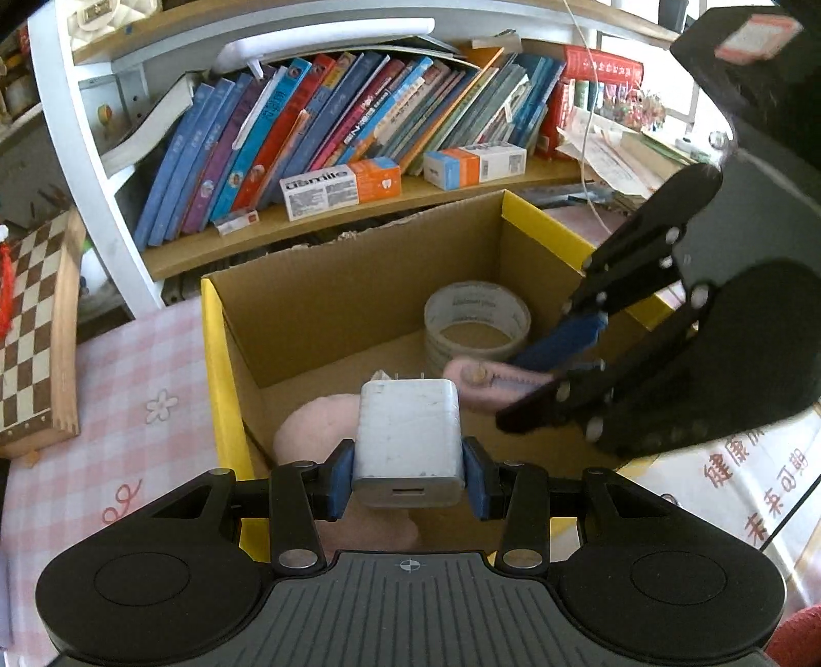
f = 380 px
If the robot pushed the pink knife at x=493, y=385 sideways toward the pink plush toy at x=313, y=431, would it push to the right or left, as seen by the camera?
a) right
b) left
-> b
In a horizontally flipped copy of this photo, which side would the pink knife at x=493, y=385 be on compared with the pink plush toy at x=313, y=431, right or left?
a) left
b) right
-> a
